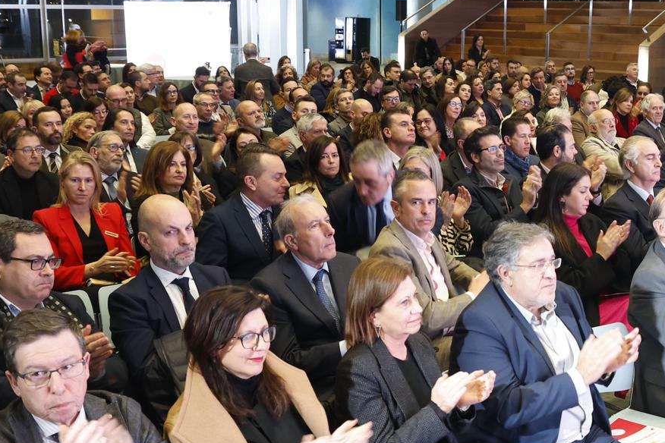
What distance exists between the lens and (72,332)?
2.39 meters

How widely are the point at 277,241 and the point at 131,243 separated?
1119 millimetres

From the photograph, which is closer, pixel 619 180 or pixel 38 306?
pixel 38 306

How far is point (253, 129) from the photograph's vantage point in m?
7.08

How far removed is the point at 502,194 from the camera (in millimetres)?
5597

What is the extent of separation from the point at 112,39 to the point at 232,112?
13131 millimetres

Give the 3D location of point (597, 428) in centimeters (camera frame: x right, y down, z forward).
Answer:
(87, 69, 310)

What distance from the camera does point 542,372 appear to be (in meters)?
3.04

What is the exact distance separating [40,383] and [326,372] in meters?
1.41

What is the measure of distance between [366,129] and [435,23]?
35.3 feet

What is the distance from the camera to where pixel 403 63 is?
1722 cm

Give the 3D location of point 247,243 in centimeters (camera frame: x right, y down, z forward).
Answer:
(-39, 11, 472)

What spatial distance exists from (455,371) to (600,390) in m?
0.66

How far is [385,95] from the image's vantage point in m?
9.30

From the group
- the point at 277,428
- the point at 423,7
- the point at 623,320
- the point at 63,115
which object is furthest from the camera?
the point at 423,7

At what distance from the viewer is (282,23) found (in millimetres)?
20022

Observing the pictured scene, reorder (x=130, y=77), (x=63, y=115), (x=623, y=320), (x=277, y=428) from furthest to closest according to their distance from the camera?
(x=130, y=77) > (x=63, y=115) > (x=623, y=320) > (x=277, y=428)

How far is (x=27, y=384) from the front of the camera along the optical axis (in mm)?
2346

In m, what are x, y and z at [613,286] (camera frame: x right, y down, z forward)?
(1.41, 0.33, 4.70)

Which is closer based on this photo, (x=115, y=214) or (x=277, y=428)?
(x=277, y=428)

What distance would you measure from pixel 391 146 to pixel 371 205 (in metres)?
1.37

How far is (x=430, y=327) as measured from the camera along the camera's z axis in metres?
3.76
